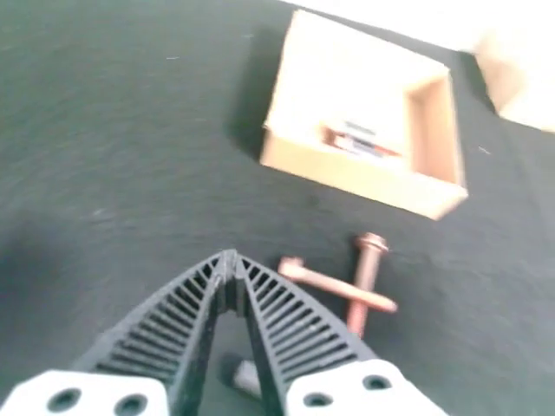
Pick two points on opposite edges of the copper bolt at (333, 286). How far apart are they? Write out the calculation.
True size ≈ 8.3 cm
Edge pixels: (280, 262), (391, 312)
Size in pixels = √((391 − 280)² + (312 − 262)²) = 122 px
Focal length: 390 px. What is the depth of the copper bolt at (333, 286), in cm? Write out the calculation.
Depth = focal length × true size / size in pixels = 390 × 8.3 / 122 = 26.5 cm
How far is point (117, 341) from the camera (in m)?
0.086
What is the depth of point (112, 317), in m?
0.223
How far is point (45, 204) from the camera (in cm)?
24.3
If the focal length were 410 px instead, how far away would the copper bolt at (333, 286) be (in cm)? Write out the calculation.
Depth = focal length × true size / size in pixels = 410 × 8.3 / 122 = 27.9 cm
